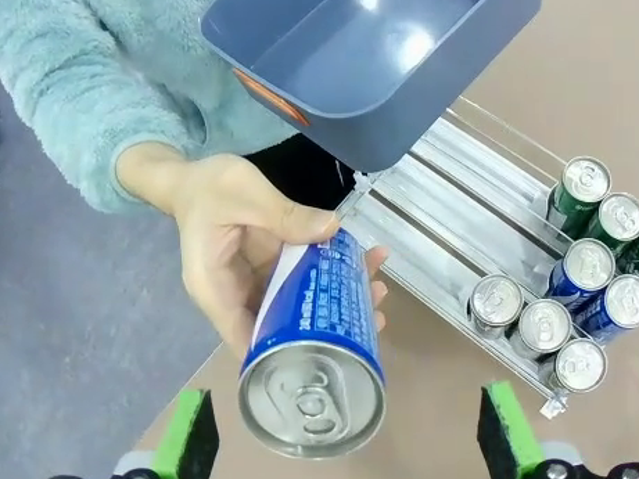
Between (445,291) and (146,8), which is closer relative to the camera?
(146,8)

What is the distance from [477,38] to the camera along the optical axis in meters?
0.338

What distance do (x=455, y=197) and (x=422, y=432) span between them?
0.977 feet

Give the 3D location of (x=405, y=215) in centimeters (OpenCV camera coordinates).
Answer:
(11.1, -3.2, 63.8)

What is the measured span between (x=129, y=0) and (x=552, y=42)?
0.593m

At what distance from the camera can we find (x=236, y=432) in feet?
1.999

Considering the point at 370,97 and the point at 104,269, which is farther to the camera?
the point at 104,269

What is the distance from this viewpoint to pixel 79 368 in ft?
5.624

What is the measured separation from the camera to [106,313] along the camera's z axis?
1.762 metres

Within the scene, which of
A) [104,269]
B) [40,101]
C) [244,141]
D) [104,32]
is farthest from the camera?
[104,269]

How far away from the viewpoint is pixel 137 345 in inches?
66.44

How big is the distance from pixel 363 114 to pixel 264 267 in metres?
0.113

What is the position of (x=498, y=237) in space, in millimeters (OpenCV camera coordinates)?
(222, -3, 593)

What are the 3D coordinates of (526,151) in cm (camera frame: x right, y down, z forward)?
(27.5, -11.9, 62.1)

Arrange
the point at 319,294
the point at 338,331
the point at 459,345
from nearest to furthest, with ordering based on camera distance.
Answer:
the point at 338,331 < the point at 319,294 < the point at 459,345

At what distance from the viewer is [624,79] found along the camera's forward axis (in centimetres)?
61.4

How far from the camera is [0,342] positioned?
6.074ft

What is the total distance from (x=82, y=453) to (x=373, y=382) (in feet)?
6.051

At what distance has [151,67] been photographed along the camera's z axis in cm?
49.5

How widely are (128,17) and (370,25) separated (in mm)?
240

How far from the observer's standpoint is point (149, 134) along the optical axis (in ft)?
1.127

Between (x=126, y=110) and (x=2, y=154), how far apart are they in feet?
8.100

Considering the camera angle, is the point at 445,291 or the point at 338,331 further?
the point at 445,291
